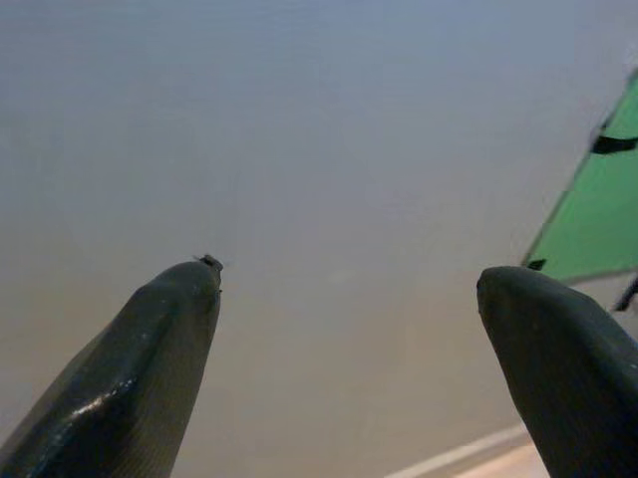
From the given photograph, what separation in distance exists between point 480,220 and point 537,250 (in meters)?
0.12

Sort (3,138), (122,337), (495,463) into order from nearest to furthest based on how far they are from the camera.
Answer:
(122,337) < (3,138) < (495,463)

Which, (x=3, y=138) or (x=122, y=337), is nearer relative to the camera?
(x=122, y=337)

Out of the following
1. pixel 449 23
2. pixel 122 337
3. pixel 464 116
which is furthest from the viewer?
pixel 464 116

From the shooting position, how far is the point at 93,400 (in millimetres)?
56

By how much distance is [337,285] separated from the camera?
36.3 centimetres

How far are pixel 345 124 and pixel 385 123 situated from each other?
0.03 meters

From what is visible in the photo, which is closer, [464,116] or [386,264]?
[464,116]

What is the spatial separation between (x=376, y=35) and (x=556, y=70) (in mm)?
165

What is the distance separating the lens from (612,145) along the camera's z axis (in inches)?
15.34

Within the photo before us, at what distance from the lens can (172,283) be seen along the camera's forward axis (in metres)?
0.08

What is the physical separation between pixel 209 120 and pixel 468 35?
17.7 centimetres

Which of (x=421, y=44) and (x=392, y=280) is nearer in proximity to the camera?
(x=421, y=44)

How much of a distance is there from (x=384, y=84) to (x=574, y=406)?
0.24 metres

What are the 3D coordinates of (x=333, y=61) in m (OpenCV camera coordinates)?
(0.006, -0.108, 0.241)

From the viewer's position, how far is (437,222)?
0.37 metres

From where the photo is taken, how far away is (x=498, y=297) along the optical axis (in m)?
0.09

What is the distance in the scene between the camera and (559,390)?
7.0 cm

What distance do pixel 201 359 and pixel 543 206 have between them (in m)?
0.41

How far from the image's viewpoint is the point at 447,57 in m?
0.27

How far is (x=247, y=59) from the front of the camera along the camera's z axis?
0.730 ft

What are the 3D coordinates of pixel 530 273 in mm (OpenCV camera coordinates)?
(45, 7, 87)

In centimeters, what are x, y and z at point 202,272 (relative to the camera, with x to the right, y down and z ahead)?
(-2.6, 0.7, 8.9)
